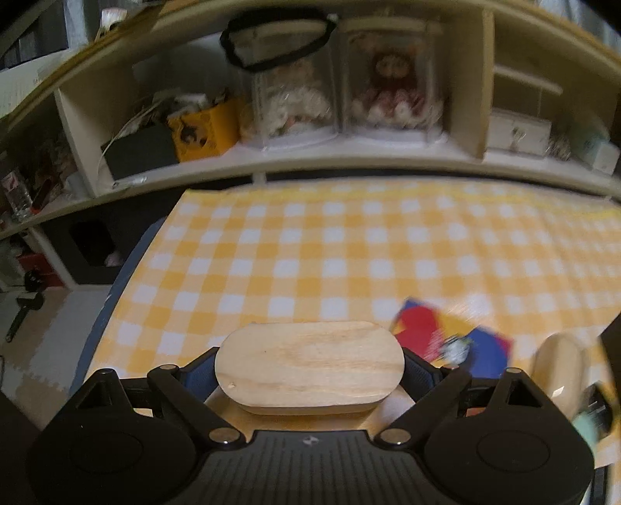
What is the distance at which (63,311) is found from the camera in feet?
1.989

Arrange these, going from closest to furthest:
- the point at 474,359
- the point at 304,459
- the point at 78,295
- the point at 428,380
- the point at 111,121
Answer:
the point at 304,459 → the point at 428,380 → the point at 474,359 → the point at 111,121 → the point at 78,295

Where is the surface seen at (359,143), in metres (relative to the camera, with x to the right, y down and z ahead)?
(0.079, -0.224, 0.422)

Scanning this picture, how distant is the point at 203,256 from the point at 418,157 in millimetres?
328

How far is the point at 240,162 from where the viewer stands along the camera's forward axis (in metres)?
0.421

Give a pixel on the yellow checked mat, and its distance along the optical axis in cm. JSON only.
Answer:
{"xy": [330, 249], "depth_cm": 25.6}

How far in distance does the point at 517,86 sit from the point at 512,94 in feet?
0.087

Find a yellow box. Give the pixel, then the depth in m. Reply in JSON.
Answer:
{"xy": [206, 128], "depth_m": 0.417}

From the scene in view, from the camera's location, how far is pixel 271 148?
17.07 inches

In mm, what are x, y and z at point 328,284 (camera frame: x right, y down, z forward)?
(15, 0, 232)

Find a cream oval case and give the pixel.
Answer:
[559,365]

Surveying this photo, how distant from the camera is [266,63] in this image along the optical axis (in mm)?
330

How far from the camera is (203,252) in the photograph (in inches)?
10.20

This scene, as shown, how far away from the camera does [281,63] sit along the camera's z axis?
1.097 ft

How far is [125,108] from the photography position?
468 millimetres

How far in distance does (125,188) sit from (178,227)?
280 millimetres

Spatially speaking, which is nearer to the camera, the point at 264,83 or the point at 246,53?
the point at 246,53

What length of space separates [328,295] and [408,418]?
0.524 feet

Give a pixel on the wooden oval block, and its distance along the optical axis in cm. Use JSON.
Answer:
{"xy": [309, 363], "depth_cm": 12.4}

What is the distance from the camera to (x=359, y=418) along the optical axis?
0.159 meters

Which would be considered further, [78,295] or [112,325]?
[78,295]
